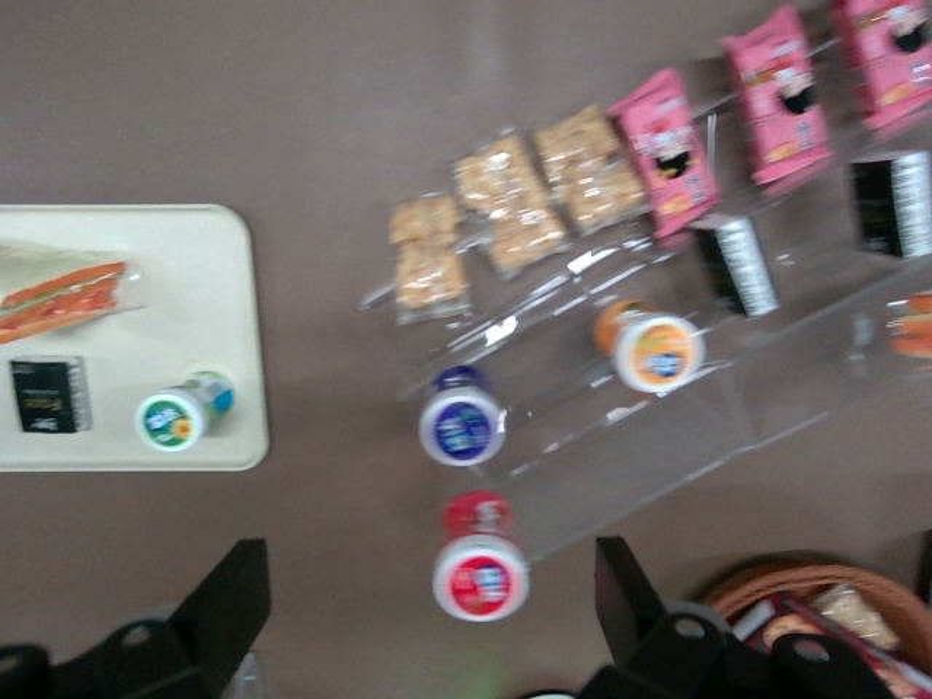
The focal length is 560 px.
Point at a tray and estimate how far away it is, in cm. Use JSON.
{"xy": [219, 277], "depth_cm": 53.7}
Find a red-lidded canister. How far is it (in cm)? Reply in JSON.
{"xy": [479, 573], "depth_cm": 35.3}
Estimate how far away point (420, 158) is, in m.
0.515
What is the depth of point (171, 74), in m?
0.496
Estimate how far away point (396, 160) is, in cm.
51.5
